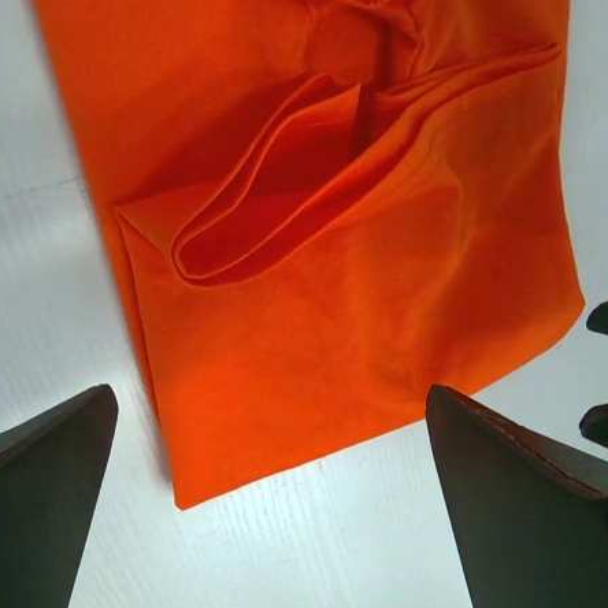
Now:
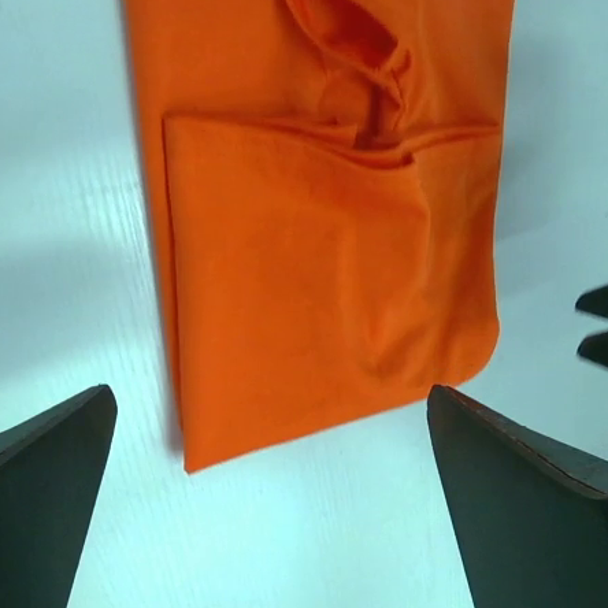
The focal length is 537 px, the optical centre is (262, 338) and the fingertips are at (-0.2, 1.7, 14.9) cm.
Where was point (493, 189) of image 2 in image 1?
[555, 131]
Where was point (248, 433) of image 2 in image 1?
[248, 462]
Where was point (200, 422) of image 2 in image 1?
[187, 456]
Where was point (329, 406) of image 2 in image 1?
[346, 421]
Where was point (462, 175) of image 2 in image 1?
[507, 123]
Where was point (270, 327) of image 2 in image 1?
[264, 342]
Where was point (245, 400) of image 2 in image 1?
[241, 427]
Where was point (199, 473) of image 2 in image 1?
[192, 508]
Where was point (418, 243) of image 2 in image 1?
[447, 221]
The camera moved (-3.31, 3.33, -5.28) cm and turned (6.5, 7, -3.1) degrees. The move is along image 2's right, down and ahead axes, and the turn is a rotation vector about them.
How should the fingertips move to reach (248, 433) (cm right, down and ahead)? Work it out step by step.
Same point in image 1: (248, 462)
Lens distortion: small
Without the rotation = (248, 462) rotated by (-6.5, -7, 3.1) degrees = (171, 527)
Disparity in y = 527 − 433 = 94 px
Pixels from centre = 527 − 338 = 189 px
Depth = (focal length × move down − pixels from centre × move ahead) / disparity = (537 × 3.33 − 189 × (-5.28)) / 94 = (1788.21 − (-997.92)) / 94 = 2786.13 / 94 = 29.6 cm
Right of the camera = (x − centre x) × depth / focal length = (248 − 262) × 29.6 / 537 = -0.8 cm
Down from the camera = (y − centre y) × depth / focal length = (433 − 338) × 29.6 / 537 = 5.2 cm
From the fingertips = (right, down, depth) − fingertips = (-0.8, 5.2, 29.6) − (-0.2, 1.7, 14.9) = (-0.6, 3.5, 14.7) cm
Would closing now pinch that exact spot? no
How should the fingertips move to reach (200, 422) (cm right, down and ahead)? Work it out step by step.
Same point in image 1: (187, 456)
Lens distortion: small
Without the rotation = (187, 456) rotated by (-6.5, -7, 3.1) degrees = (107, 520)
Disparity in y = 520 − 422 = 98 px
Pixels from centre = 520 − 338 = 182 px
Depth = (focal length × move down − pixels from centre × move ahead) / disparity = (537 × 3.33 − 182 × (-5.28)) / 98 = (1788.21 − (-960.96)) / 98 = 2749.17 / 98 = 28.1 cm
Right of the camera = (x − centre x) × depth / focal length = (200 − 262) × 28.1 / 537 = -3.2 cm
Down from the camera = (y − centre y) × depth / focal length = (422 − 338) × 28.1 / 537 = 4.4 cm
From the fingertips = (right, down, depth) − fingertips = (-3.2, 4.4, 28.1) − (-0.2, 1.7, 14.9) = (-3.0, 2.7, 13.2) cm
Would closing now pinch that exact spot? no
